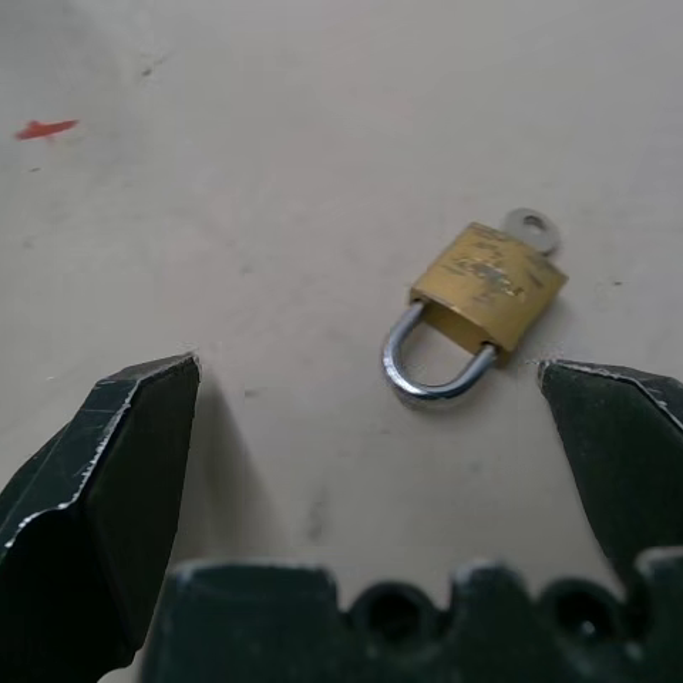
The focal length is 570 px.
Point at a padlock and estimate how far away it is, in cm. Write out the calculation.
Location: (493, 283)
Endpoints: (428, 267), (517, 345)
Size in the image = sqrt((517 - 428)^2 + (345 - 267)^2) = 118 px
Physical size ≈ 2.3 cm
Distance from the camera = focal length * physical size / size in the image = 570 * 2.3 / 118 = 11.1 cm
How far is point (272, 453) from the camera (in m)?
0.104
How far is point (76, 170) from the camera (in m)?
0.143
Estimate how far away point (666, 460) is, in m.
0.069
